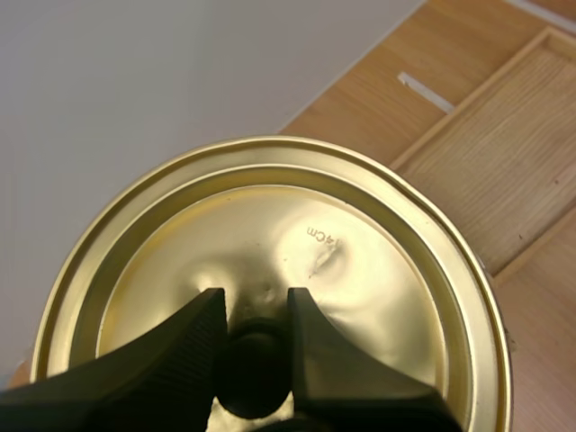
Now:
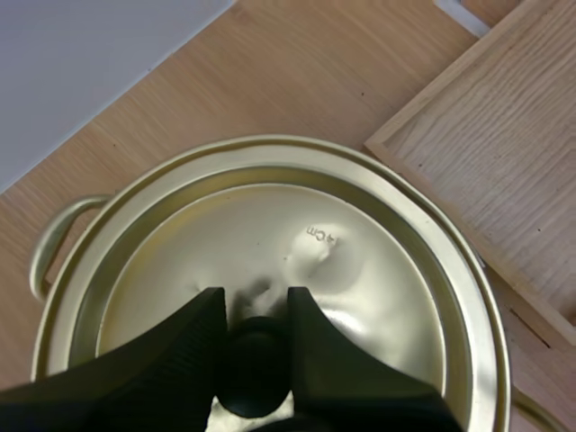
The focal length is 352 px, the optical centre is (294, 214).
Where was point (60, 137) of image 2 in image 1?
hidden
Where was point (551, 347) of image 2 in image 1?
hidden
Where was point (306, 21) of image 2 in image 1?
[347, 112]
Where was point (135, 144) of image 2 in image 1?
hidden
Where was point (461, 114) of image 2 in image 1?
[433, 159]
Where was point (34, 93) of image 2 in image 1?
hidden
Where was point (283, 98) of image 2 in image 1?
hidden
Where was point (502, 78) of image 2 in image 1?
[459, 137]
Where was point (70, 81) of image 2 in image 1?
hidden
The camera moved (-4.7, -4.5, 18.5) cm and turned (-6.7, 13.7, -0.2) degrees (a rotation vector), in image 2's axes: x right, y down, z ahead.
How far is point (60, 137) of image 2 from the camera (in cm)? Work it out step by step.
Match in image 1: hidden, so can't triangulate
Depth by eye ≈ 24.1 cm
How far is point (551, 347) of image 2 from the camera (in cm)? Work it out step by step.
Match in image 1: hidden, so can't triangulate
Depth by eye ≈ 20.2 cm
